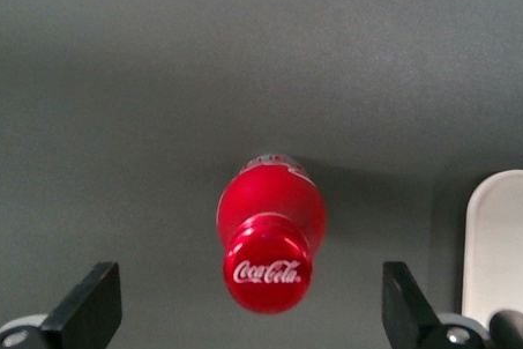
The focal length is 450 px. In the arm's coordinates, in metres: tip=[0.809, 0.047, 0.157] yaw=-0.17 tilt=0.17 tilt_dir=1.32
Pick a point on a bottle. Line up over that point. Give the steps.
Bottle: at (271, 215)
Going straight down, the gripper lands at: (246, 270)
Gap right in the picture ≈ 0.009 m
Gap up in the picture ≈ 0.020 m
Picture right, in the arm's axes = (cos(yaw), sin(yaw)) = (cos(-0.17), sin(-0.17)) = (0.986, -0.169)
Picture up, in the arm's axes = (-sin(yaw), cos(yaw)) = (0.169, 0.986)
Move = gap right · picture right + gap up · picture up = 0.009 · (0.986, -0.169) + 0.020 · (0.169, 0.986) = (0.012, 0.018) m
Target = tip + move = (0.809, 0.047) + (0.012, 0.018) = (0.821, 0.065) m
Distance to move = √(0.012² + 0.018²) = 0.022 m
Lined up before the move (within 0.02 m)? 0.022 ≥ 0.02, so no
